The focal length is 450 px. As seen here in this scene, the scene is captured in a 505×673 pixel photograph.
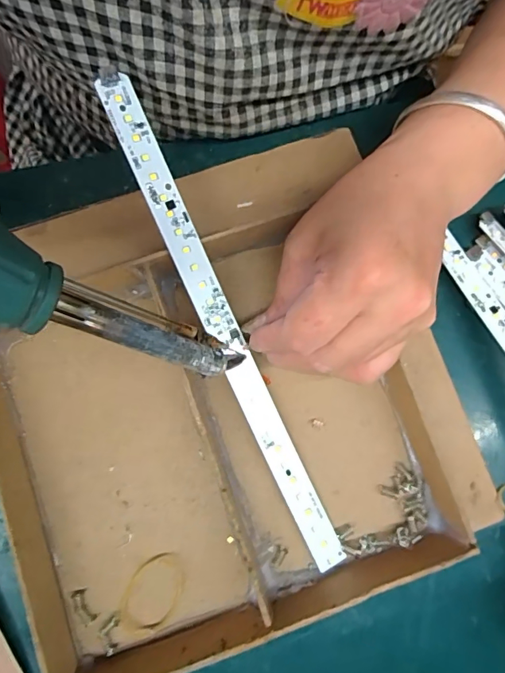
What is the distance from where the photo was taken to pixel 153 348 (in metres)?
0.189

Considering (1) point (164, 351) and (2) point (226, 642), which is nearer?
(1) point (164, 351)

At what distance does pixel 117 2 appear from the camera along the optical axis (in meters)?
0.195

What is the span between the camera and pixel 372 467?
262 mm

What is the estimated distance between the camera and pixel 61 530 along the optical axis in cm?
25.0

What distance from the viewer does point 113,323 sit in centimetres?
17.5

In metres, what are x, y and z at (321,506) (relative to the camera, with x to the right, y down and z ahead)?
(0.039, 0.096, 0.254)

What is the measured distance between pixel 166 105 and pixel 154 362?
14.5 centimetres

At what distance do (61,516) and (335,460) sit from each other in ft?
0.522

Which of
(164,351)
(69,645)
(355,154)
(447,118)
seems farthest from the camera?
(355,154)

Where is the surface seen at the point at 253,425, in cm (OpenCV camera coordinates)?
(0.0, 4.9, 24.8)

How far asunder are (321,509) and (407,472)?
0.176 feet

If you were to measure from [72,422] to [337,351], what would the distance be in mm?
159

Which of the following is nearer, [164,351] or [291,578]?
[164,351]

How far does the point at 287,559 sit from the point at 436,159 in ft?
0.735

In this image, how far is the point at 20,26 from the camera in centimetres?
21.6

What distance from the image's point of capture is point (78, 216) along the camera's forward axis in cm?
27.4

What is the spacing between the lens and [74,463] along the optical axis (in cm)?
25.6

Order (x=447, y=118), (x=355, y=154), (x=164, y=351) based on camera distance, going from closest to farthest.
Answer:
(x=164, y=351)
(x=447, y=118)
(x=355, y=154)

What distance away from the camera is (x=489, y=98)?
0.215m

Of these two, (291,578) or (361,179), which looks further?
(291,578)

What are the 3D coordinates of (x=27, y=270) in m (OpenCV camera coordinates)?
(-0.073, -0.021, 0.147)

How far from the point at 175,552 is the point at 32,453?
0.324 feet
